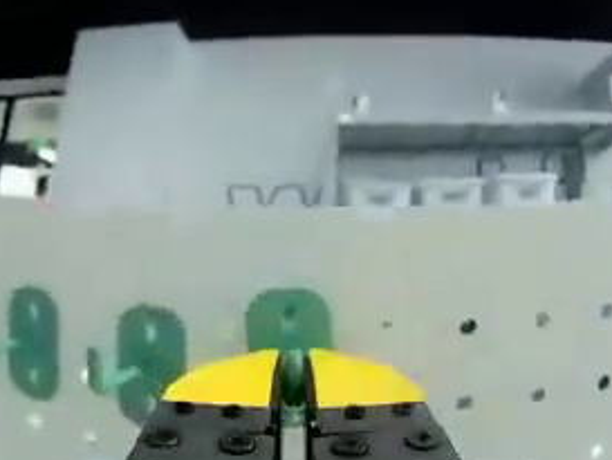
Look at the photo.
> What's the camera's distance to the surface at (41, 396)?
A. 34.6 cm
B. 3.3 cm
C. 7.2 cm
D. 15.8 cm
D
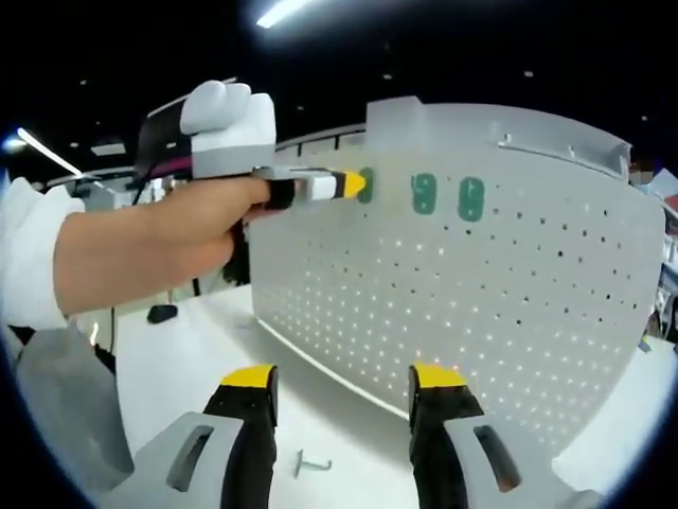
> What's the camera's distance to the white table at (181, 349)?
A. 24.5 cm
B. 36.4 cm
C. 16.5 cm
B
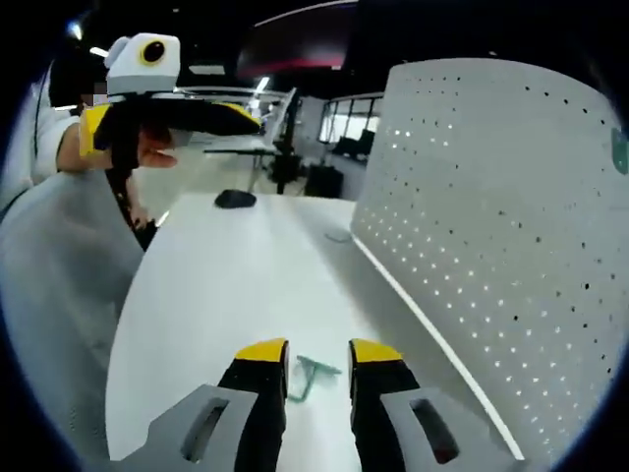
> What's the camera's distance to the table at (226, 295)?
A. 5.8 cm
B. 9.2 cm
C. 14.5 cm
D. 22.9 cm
D
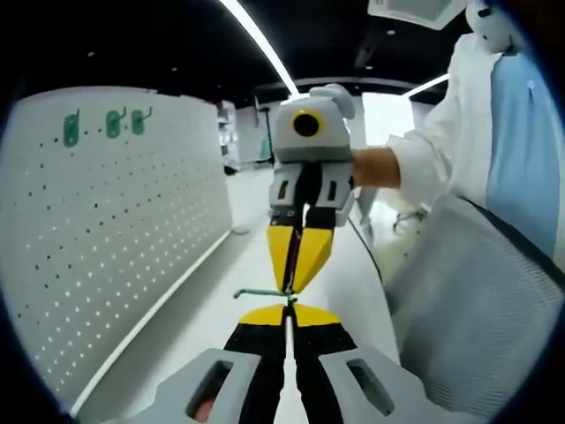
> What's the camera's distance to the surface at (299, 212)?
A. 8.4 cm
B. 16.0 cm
B
